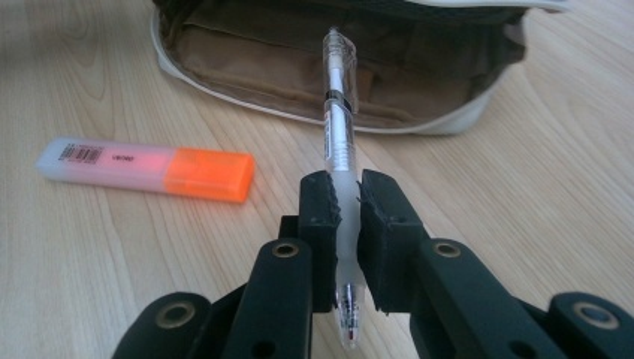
Operator: How far from the camera would you say the pen is? Write numbers in words.
Robot: one hundred nine millimetres
Operator: What gripper opening do I need for the highlighter? Write numbers in words.
Robot: twenty-three millimetres
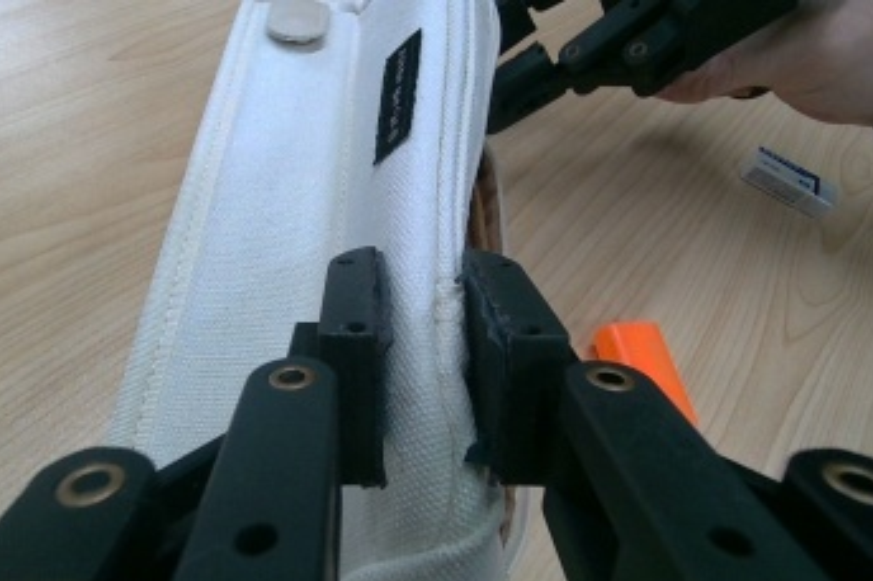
Operator: How far from the camera would you say the small white eraser is? Write numbers in words.
Robot: two hundred seventy-two millimetres
Operator: What gripper opening do I need for the small white eraser? Write numbers in words.
Robot: twenty-one millimetres
